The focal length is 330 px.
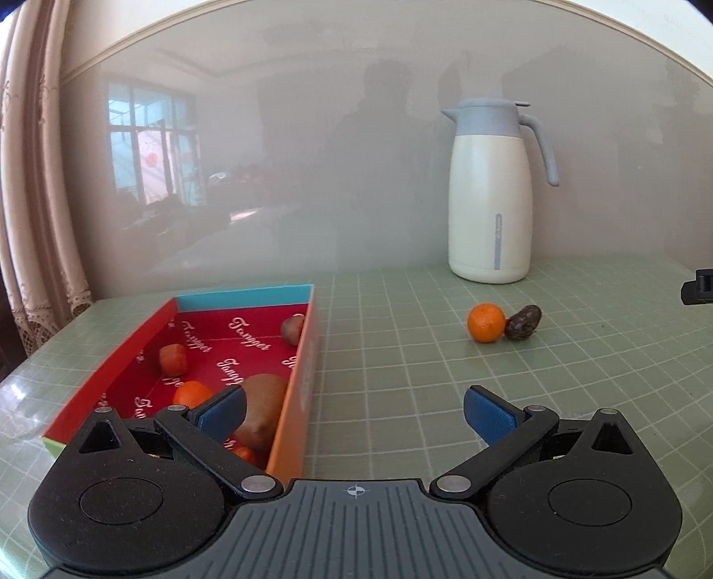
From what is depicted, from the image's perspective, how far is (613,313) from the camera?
1.089 ft

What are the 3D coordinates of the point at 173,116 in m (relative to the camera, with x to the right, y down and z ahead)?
(-0.332, -0.349, 0.463)

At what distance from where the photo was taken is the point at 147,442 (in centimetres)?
7.9

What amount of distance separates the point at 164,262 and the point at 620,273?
33.40 inches

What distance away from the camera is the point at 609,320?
0.32 metres

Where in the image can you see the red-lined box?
(294, 401)

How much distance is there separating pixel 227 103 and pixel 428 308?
0.47 metres

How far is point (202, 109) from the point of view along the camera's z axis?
46.4 centimetres

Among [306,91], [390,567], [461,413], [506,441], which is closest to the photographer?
[390,567]

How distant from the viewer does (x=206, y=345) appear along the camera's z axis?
348 mm

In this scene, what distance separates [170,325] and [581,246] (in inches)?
27.62

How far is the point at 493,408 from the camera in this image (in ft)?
0.35

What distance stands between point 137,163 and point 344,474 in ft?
2.09

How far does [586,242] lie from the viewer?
0.54m

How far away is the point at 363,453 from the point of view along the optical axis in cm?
20.8

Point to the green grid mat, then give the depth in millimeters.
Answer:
[401, 356], 312 millimeters

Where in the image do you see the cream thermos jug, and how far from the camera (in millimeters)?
(489, 196), 404 millimeters

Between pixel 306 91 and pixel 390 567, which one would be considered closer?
pixel 390 567

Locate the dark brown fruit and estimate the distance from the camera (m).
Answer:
[524,322], 0.298 m

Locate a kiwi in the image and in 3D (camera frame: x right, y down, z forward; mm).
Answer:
(263, 414), at (-53, 62, 180)

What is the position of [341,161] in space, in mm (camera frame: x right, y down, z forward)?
(-24, -240, 507)

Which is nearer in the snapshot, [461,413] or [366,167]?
[461,413]
